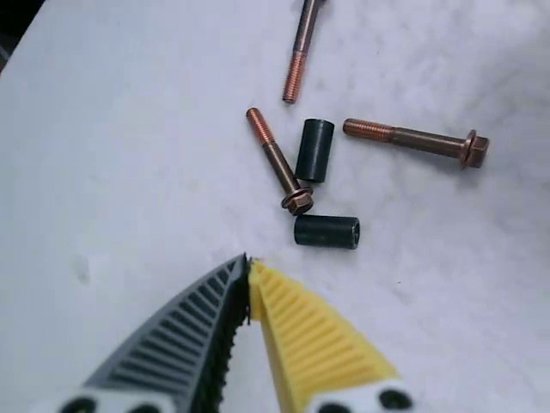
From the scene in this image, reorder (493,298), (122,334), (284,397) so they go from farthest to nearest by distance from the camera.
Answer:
(122,334) → (493,298) → (284,397)

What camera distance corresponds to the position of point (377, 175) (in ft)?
0.630

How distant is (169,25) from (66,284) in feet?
0.555

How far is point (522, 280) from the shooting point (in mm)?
171

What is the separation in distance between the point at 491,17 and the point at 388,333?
0.506 feet

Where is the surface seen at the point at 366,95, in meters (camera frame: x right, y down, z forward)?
(0.049, -0.053, 0.195)

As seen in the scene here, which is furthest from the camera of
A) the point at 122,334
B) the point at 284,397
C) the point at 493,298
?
the point at 122,334

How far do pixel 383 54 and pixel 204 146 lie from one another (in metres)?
0.105

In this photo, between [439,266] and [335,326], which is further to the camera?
[439,266]

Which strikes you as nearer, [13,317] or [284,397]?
[284,397]

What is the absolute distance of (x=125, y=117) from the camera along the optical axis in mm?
235

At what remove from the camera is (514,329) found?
172 millimetres

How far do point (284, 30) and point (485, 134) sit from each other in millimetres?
113

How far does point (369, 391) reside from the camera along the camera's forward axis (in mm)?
79

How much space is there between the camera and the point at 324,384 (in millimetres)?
83

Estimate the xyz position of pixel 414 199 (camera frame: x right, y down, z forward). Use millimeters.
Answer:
(70, -2, 186)

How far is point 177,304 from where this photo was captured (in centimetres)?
10.6

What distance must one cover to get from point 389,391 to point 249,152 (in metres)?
0.153

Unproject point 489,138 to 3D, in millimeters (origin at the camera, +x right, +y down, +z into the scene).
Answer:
(99, -29, 176)

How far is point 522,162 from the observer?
0.563 ft

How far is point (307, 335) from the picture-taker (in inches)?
3.75

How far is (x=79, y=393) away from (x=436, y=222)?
160 millimetres

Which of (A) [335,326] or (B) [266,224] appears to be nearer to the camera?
(A) [335,326]
